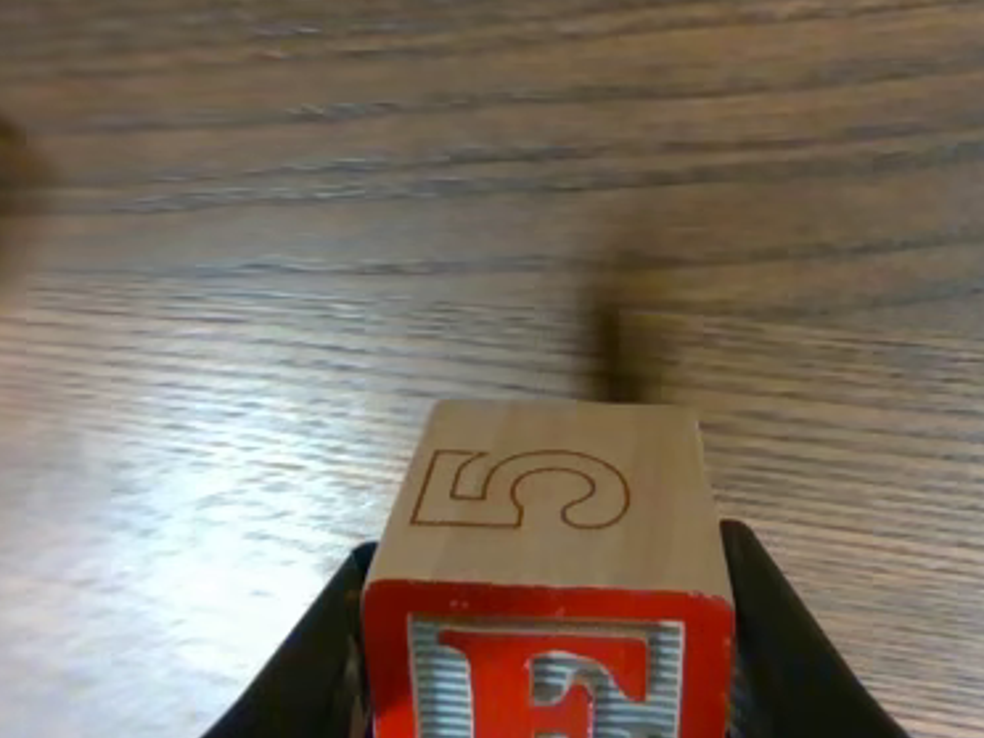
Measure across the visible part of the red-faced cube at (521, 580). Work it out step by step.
Actual size ≈ 3.0 cm
Edge pixels: (369, 580), (726, 580)
Size in pixels = 726 - 369 = 357 px
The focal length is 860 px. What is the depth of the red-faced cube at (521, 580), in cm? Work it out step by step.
Distance = focal length * actual size / size in pixels = 860 * 3.0 / 357 = 7.2 cm
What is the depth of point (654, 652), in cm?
7.2
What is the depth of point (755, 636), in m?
0.073
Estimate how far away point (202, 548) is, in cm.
14.2
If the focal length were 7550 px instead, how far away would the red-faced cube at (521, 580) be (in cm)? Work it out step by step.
Distance = focal length * actual size / size in pixels = 7550 * 3.0 / 357 = 63.4 cm
